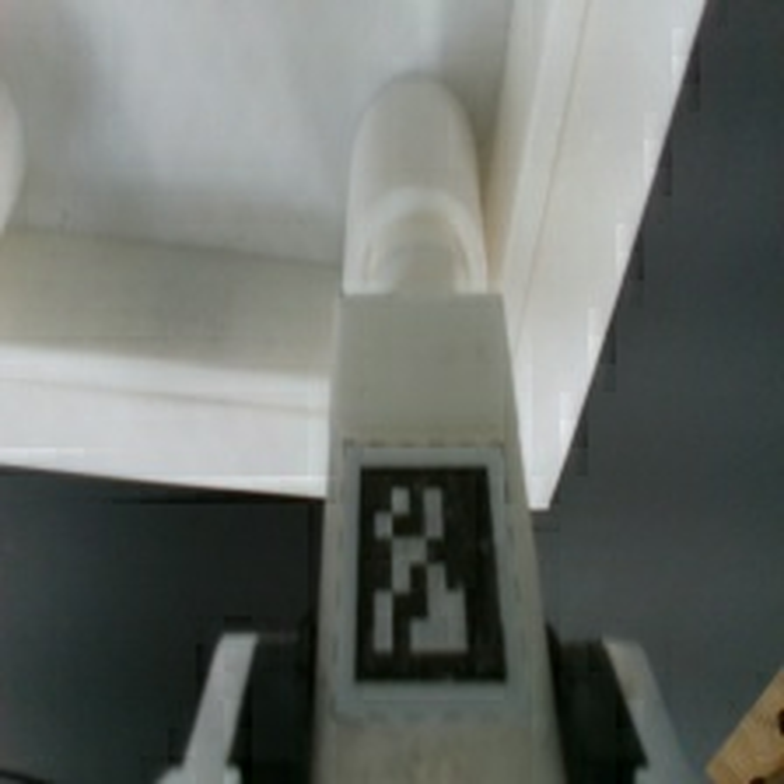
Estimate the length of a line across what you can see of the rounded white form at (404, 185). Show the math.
Physical size ≈ 3.0 cm
Opposite edges: (351, 185), (477, 185)
Size in the image = 477 − 351 = 126 px
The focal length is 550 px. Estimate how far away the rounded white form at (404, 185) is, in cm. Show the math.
Distance = focal length × physical size ÷ size in the image = 550 × 3.0 ÷ 126 = 13.1 cm
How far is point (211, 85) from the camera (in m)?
0.135
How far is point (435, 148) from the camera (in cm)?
12.6
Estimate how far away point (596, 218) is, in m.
0.121
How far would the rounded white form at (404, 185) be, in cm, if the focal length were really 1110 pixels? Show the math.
Distance = focal length × physical size ÷ size in the image = 1110 × 3.0 ÷ 126 = 26.4 cm
